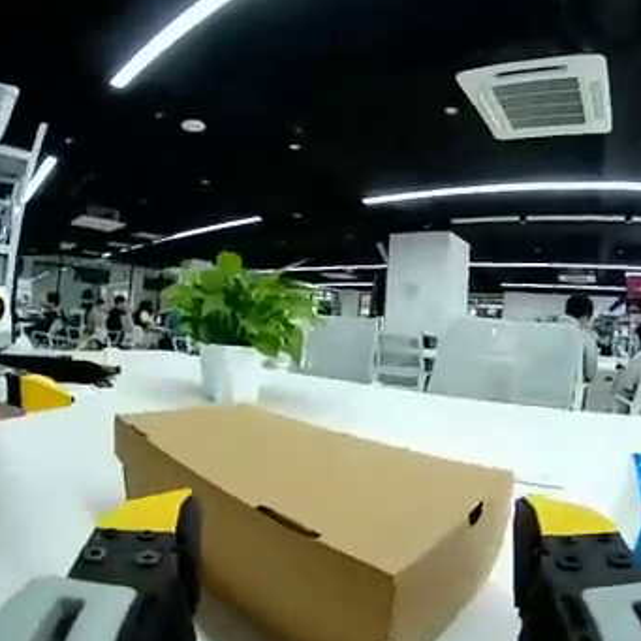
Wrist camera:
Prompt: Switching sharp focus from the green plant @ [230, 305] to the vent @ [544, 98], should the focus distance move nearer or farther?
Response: Farther

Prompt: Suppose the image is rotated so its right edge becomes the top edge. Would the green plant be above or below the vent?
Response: Below

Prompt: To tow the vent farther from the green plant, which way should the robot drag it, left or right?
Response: Right

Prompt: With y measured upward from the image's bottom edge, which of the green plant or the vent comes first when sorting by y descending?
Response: The vent

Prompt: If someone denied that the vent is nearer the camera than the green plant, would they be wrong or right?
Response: Right

